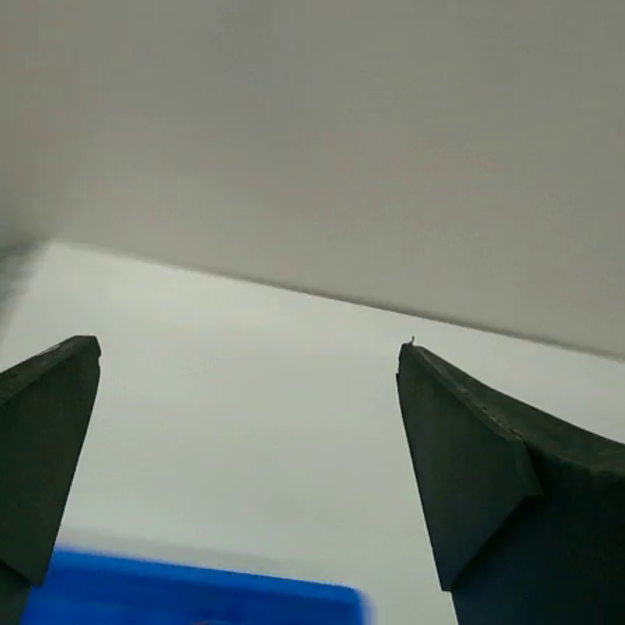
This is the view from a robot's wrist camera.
how far r the fingers from the shallow bright blue plastic tray @ (90, 589) 0.36 m.
